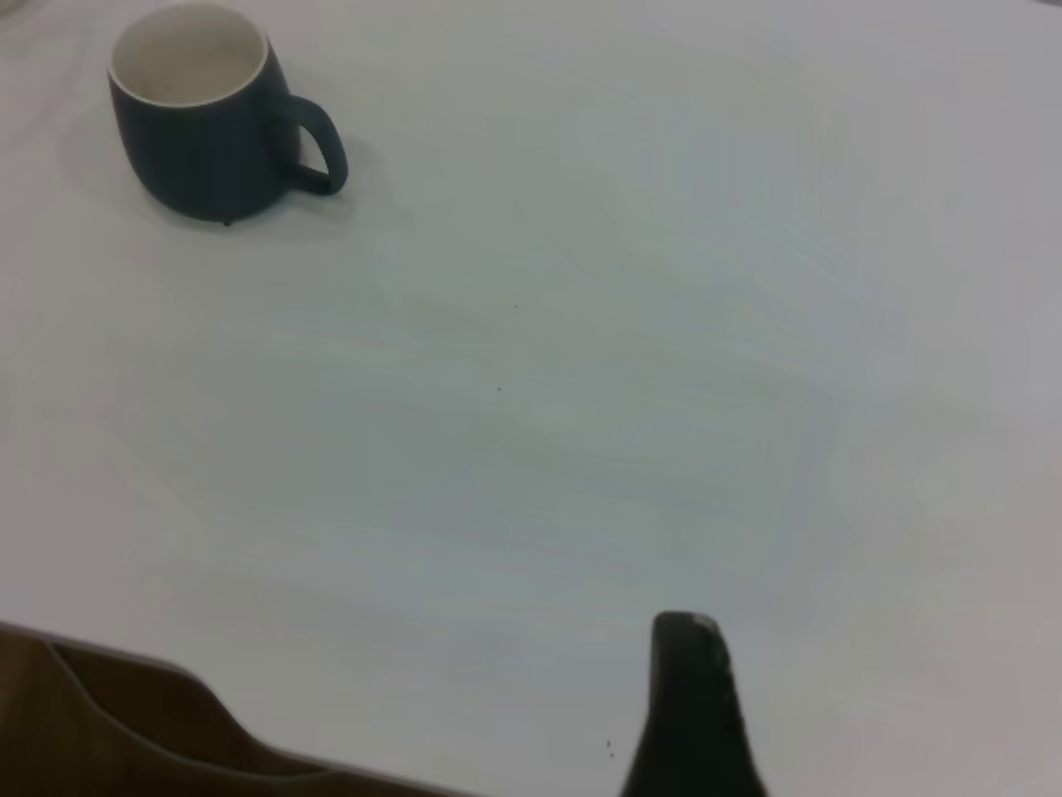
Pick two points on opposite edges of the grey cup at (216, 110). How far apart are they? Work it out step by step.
Actual span: about 9.1 cm
Edge pixels: (122, 138), (288, 89)
Span in pixels = sqrt((288 - 122)^2 + (138 - 89)^2) = 173 px
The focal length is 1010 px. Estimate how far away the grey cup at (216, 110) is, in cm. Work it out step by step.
Distance = focal length * actual span / span in pixels = 1010 * 9.1 / 173 = 53.1 cm
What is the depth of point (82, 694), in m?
1.222
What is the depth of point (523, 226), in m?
0.585
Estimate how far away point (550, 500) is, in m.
0.501
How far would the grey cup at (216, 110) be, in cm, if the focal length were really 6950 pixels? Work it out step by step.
Distance = focal length * actual span / span in pixels = 6950 * 9.1 / 173 = 365.6 cm
